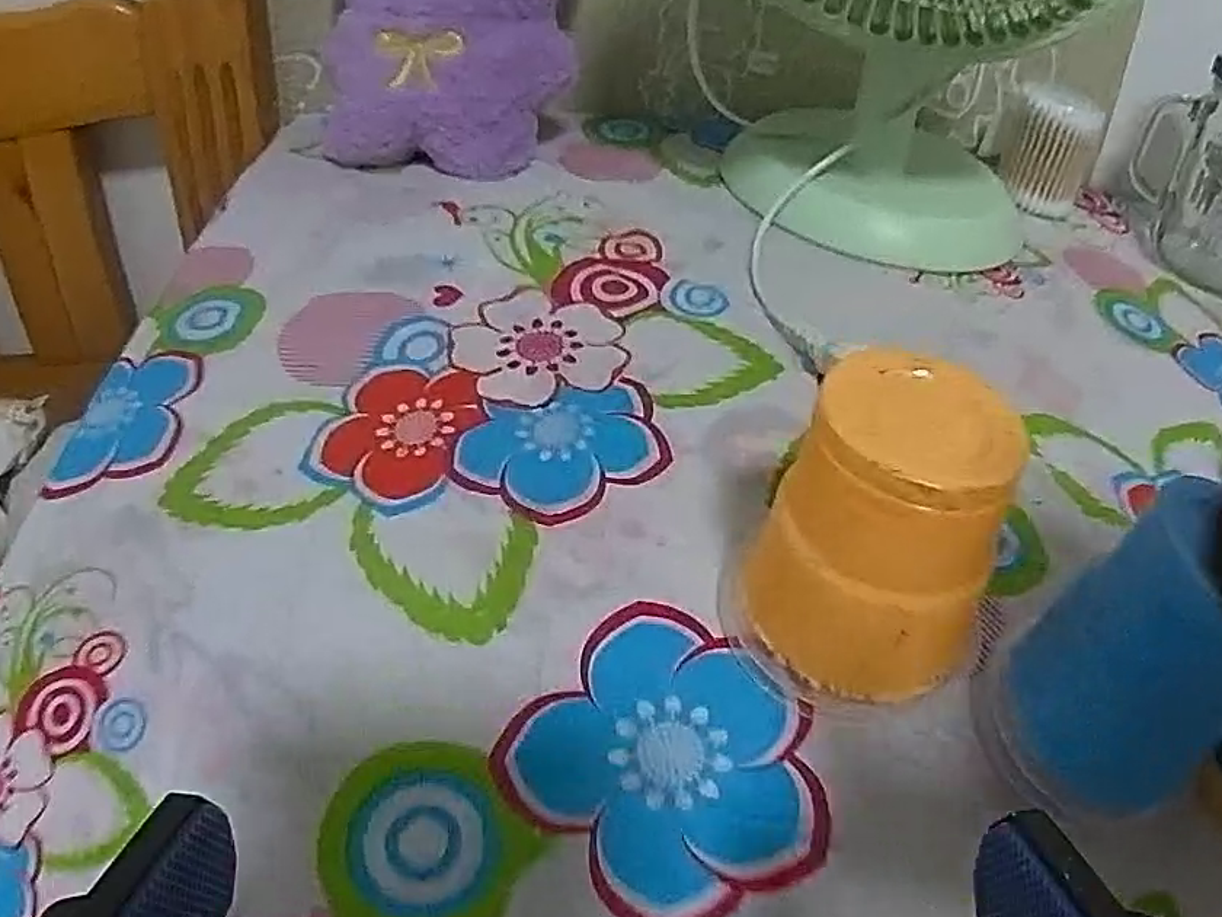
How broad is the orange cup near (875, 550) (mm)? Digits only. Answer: 58
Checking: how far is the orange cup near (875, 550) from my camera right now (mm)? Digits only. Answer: 204
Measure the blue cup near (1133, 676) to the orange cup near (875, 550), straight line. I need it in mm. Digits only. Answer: 74
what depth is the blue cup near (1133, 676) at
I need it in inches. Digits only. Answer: 7.4
